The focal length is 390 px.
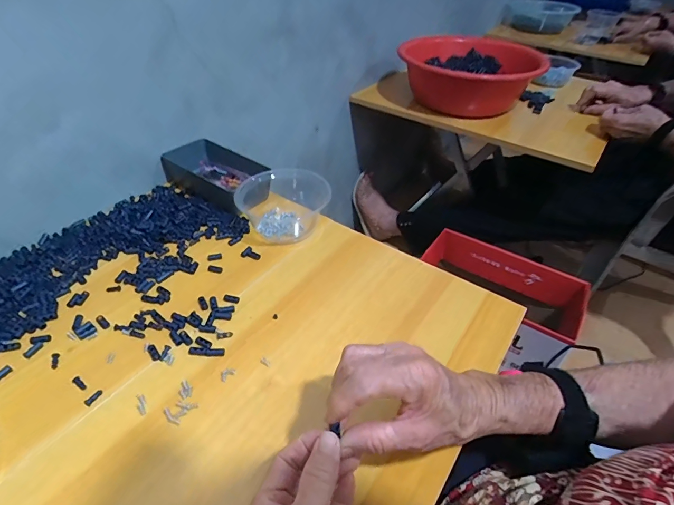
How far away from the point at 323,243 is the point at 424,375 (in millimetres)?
314

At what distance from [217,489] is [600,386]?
331mm

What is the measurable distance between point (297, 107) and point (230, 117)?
19.6 centimetres

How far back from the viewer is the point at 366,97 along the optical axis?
1011 millimetres

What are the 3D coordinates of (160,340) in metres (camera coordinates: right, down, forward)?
(-0.195, 0.097, 0.429)

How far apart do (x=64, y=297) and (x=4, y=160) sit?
18.5 centimetres

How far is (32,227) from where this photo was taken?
21.09 inches

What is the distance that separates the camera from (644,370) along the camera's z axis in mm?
330

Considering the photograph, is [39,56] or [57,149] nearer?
[39,56]

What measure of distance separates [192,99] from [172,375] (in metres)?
0.469

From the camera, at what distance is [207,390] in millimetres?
387

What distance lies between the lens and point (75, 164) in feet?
1.812

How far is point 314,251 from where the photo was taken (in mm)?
548

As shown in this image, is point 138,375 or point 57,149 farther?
point 57,149

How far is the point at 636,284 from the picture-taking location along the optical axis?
117.9cm

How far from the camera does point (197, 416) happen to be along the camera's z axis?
1.206 ft

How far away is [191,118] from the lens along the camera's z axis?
0.663 meters

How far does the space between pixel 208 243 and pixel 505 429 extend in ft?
1.418

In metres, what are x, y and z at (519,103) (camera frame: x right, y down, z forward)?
(0.460, -0.378, 0.979)

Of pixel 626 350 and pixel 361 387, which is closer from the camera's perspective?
pixel 361 387

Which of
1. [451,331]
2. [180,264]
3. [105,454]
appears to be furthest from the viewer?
[180,264]

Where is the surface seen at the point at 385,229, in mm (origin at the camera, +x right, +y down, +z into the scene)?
(164, -79, 1327)

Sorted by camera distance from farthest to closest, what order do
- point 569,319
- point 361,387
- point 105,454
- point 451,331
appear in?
point 569,319, point 451,331, point 105,454, point 361,387
